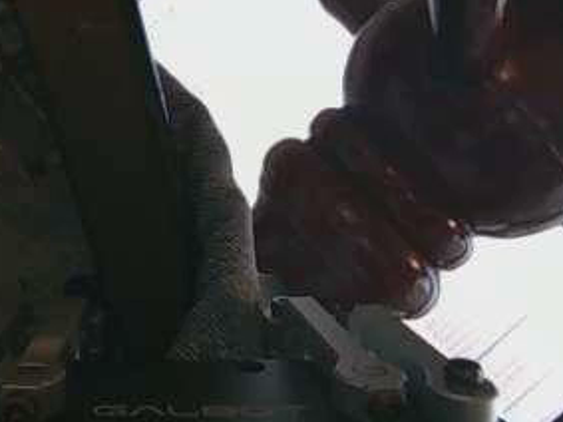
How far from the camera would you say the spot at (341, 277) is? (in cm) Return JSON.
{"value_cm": 25.5}
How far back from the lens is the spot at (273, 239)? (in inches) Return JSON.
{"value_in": 10.5}
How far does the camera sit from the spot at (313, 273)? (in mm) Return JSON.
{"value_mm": 257}
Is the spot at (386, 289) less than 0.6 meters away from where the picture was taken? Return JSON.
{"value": true}
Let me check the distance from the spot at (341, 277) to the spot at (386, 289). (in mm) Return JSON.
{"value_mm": 14}
